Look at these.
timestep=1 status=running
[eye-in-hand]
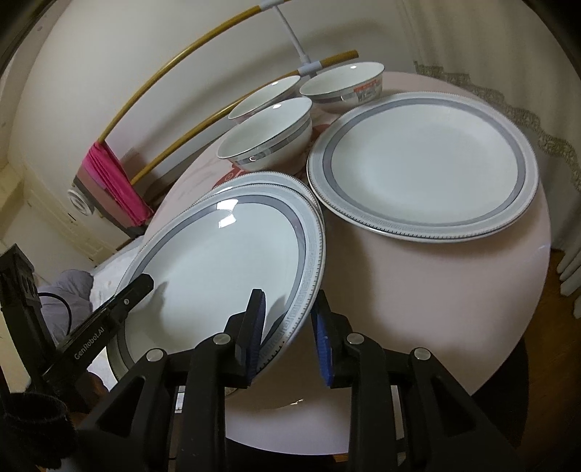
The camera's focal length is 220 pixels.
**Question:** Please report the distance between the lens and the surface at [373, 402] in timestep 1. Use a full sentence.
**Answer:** The distance from the camera to the surface at [373, 402] in timestep 1 is 46 mm.

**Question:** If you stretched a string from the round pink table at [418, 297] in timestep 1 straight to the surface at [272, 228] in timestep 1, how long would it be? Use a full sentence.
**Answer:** The Euclidean distance from the round pink table at [418, 297] in timestep 1 to the surface at [272, 228] in timestep 1 measures 115 mm.

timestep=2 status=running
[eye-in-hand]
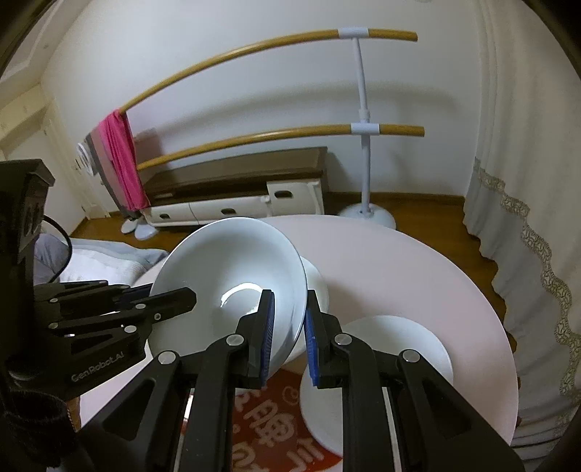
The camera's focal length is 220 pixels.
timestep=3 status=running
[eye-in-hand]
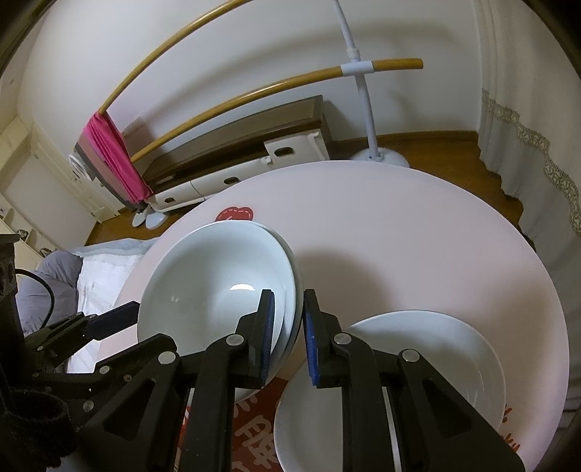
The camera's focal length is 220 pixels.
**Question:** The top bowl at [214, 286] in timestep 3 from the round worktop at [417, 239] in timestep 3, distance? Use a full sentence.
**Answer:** The real-world distance between the top bowl at [214, 286] in timestep 3 and the round worktop at [417, 239] in timestep 3 is approximately 171 mm.

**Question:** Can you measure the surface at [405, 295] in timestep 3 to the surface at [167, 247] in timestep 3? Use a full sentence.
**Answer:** The distance separating the surface at [405, 295] in timestep 3 and the surface at [167, 247] in timestep 3 is roughly 311 mm.

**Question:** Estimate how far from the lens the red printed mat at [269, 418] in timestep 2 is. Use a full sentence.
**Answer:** From where the picture was taken, the red printed mat at [269, 418] in timestep 2 is about 163 mm away.

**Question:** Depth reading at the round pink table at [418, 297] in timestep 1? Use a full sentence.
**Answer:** The round pink table at [418, 297] in timestep 1 is at a depth of 114 mm.

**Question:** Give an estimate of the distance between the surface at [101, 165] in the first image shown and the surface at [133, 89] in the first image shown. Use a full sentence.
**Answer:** In the real scene, the surface at [101, 165] in the first image shown and the surface at [133, 89] in the first image shown are separated by 630 mm, point to point.

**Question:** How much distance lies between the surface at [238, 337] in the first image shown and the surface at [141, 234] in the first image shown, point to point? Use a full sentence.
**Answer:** Between the surface at [238, 337] in the first image shown and the surface at [141, 234] in the first image shown, the distance is 2160 mm.

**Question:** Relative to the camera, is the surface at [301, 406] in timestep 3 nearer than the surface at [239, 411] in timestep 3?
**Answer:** Yes

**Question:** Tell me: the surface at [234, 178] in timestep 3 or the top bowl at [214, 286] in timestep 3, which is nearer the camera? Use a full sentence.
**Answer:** Between the surface at [234, 178] in timestep 3 and the top bowl at [214, 286] in timestep 3, the one closer to the camera is the top bowl at [214, 286] in timestep 3.

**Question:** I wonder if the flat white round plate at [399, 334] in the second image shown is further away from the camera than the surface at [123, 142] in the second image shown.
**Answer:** No

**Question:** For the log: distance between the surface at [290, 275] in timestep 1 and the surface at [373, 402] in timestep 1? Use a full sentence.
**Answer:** The Euclidean distance from the surface at [290, 275] in timestep 1 to the surface at [373, 402] in timestep 1 measures 102 mm.

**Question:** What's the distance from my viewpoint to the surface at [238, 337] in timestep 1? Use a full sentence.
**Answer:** Measured from the camera, the surface at [238, 337] in timestep 1 is 78 mm away.

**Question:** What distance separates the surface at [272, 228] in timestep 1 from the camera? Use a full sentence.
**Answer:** Looking through the camera, the surface at [272, 228] in timestep 1 is about 173 mm away.

